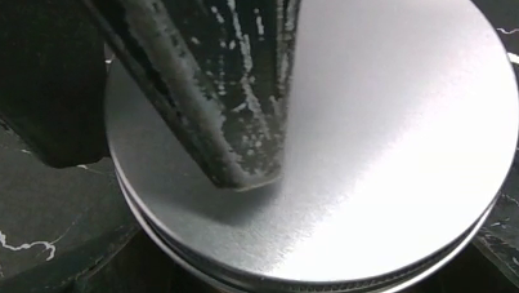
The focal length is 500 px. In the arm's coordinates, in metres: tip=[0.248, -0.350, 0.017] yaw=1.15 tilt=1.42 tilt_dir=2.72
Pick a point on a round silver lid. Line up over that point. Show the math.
Round silver lid: at (402, 129)
Going straight down, the gripper lands at: (310, 222)
Gap right in the picture ≈ 0.018 m
Gap up in the picture ≈ -0.007 m, ignoring height (the point only appears above the landing spot because of the viewpoint)
Picture right, in the arm's axes = (cos(yaw), sin(yaw)) = (cos(1.15), sin(1.15)) = (0.408, 0.913)
Picture up, in the arm's axes = (-sin(yaw), cos(yaw)) = (-0.913, 0.408)
Move = gap right × picture right + gap up × picture up = 0.018 × (0.408, 0.913) + (-0.007) × (-0.913, 0.408) = (0.014, 0.014) m
Goal = tip + move = (0.248, -0.350) + (0.014, 0.014) = (0.262, -0.336) m
Length of the move = √(0.014² + 0.014²) = 0.01980 m
Lined up before moving (within 0.02 m)? 0.01980 < 0.02, so yes
